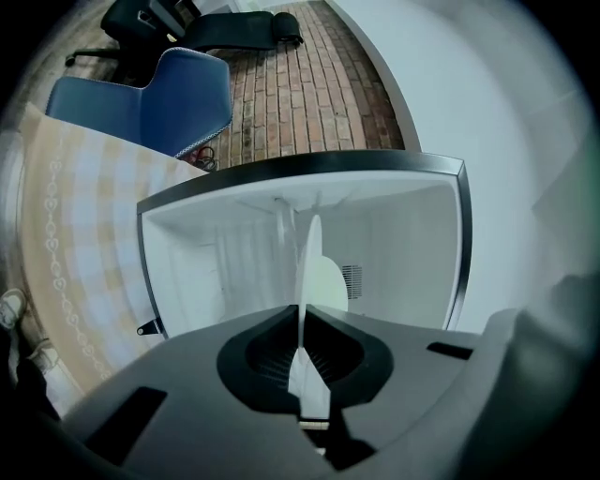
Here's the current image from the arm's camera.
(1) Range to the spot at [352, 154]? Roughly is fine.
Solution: around 4in
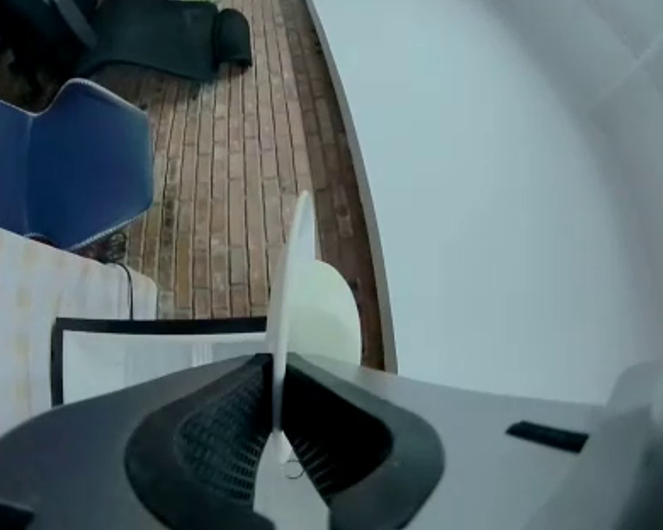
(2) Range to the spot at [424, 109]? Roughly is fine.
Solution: around 32in
